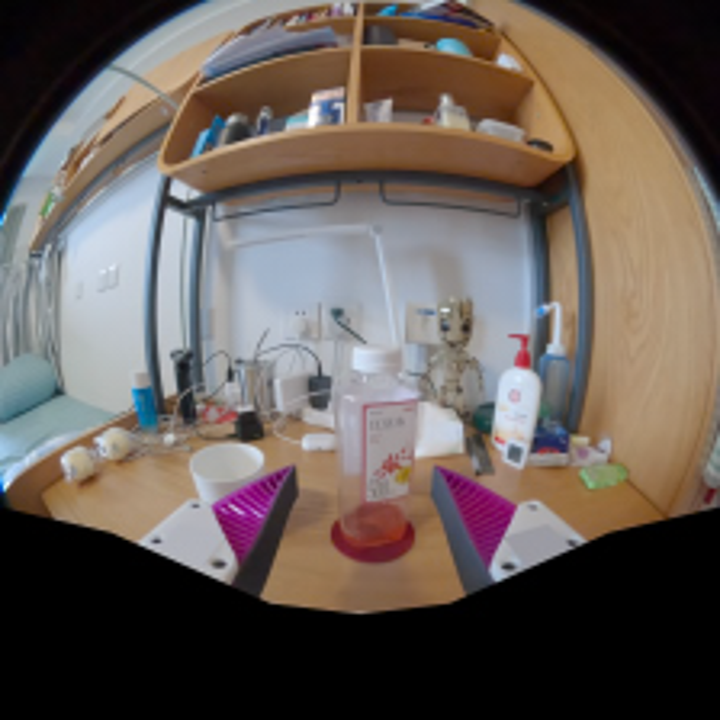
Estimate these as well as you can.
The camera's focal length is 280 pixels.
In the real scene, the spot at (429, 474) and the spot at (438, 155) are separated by 52.3 centimetres, point to point.
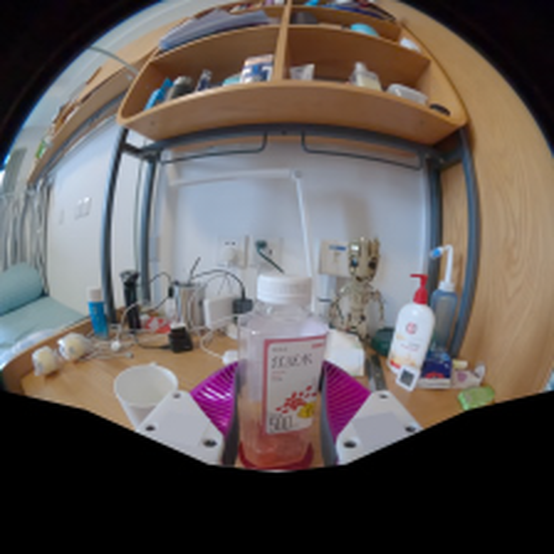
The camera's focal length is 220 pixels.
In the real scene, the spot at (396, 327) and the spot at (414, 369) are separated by 9.5 centimetres, point to point.
